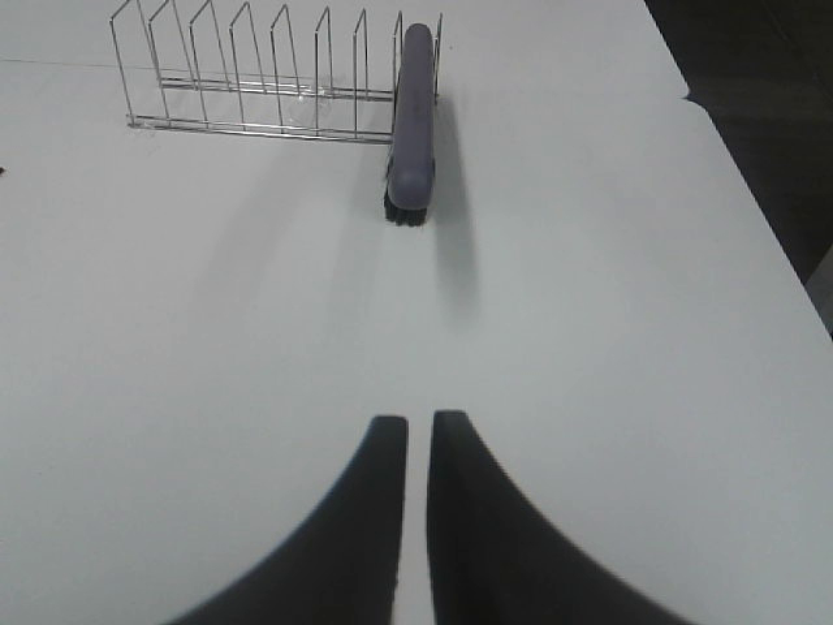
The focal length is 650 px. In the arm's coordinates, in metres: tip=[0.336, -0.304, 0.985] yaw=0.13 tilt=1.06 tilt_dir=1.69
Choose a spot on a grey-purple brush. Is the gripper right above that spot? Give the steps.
Grey-purple brush: at (413, 117)
Going straight down, the gripper lands: below the image
Gap right in the image ≈ 0.007 m
Gap up in the image ≈ 0.340 m
Image right, in the arm's axes = (cos(yaw), sin(yaw)) = (cos(0.13), sin(0.13)) = (0.992, 0.130)
Image up, in the arm's axes = (-sin(yaw), cos(yaw)) = (-0.130, 0.992)
Move = gap right × image right + gap up × image up = 0.007 × (0.992, 0.130) + 0.340 × (-0.130, 0.992) = (-0.037, 0.338) m
Goal = tip + move = (0.336, -0.304) + (-0.037, 0.338) = (0.299, 0.034) m
Length of the move = √((-0.037)² + 0.338²) = 0.340 m
Lined up (within 0.02 m)? 0.340 ≥ 0.02, so no
